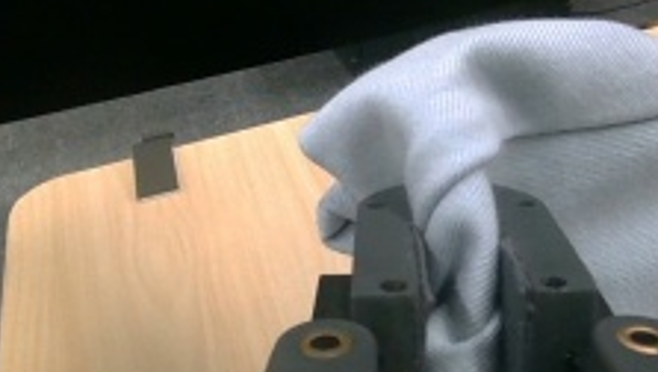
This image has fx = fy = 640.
Relative to point [184, 314], point [184, 7] is further back by 105 cm.
Measured from the camera, the farther of point [104, 364] and point [550, 36] is point [104, 364].
The depth of point [219, 323] is 26 cm.
